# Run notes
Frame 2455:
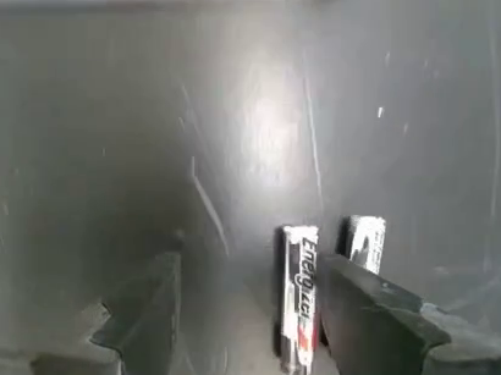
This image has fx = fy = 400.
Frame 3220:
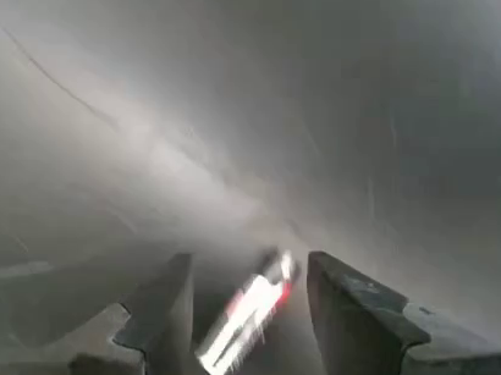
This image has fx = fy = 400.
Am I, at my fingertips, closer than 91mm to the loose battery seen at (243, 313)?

Yes

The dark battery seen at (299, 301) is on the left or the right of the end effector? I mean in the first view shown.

From what I can see, right.

